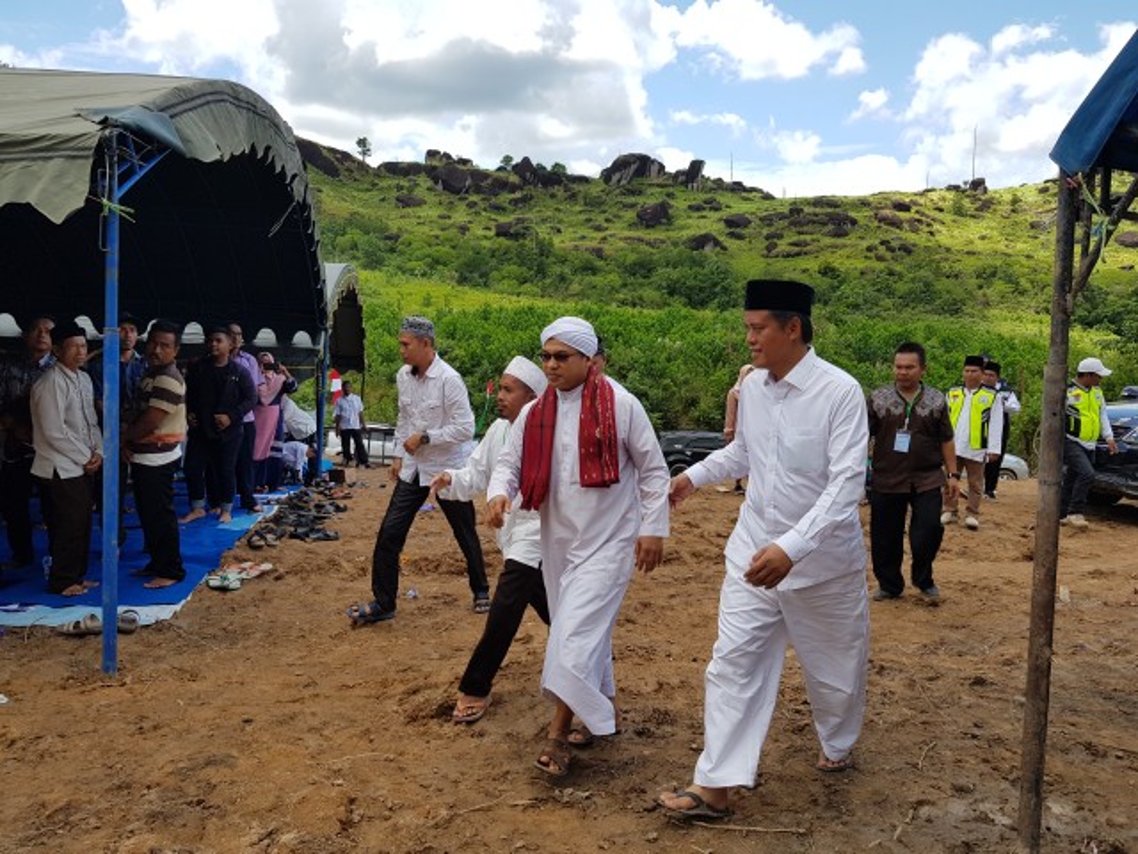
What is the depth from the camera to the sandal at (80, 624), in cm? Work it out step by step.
Opposite edges: (57, 628), (102, 623)
Physical size parallel to the image plane ≈ 24.9 cm
Size in pixels = √((102 - 57)² + (628 - 623)²) = 45 px
Focal length ≈ 970 px
Distance = focal length · physical size / size in pixels = 970 · 24.9 / 45 = 536.7 cm
